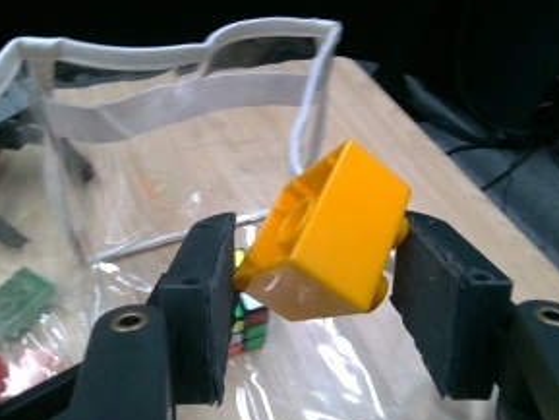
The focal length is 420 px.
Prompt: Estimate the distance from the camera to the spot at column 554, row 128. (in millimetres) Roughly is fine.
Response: 1624 mm.

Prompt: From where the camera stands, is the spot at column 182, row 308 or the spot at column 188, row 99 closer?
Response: The spot at column 182, row 308.

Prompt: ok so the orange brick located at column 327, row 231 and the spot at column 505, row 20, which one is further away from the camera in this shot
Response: The spot at column 505, row 20.

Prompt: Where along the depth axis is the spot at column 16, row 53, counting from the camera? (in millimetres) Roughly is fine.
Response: 185 mm.

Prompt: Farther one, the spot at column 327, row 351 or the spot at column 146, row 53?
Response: The spot at column 327, row 351.

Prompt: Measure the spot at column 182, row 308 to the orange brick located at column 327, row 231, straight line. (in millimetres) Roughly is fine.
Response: 29 mm.

